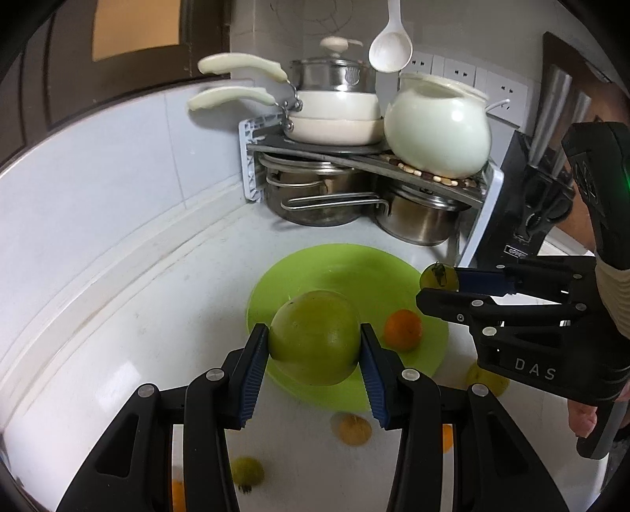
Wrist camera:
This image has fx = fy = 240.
<question>Can I get the width of the large green apple at pixel (x=315, y=336)? Report lengths in centimetres. A rough figure will do. Say it as you would aloud.</question>
<answer>four centimetres</answer>
<question>how far away is the large green apple at pixel (x=315, y=336) from the lime-green plate at pixel (x=347, y=268)
Report lengths in centimetres. A rough figure will do. Say it as you would aloud.</question>
<answer>twenty-three centimetres</answer>
<question>Report the depth value at the tan fruit at pixel (x=354, y=429). Report lengths in centimetres. A rough figure will do. Say it as you would aloud.</question>
<answer>sixteen centimetres</answer>
<question>Who is nearer to the camera, the pot rack at pixel (x=354, y=149) or the white jar at pixel (x=437, y=126)?</question>
<answer>the white jar</answer>
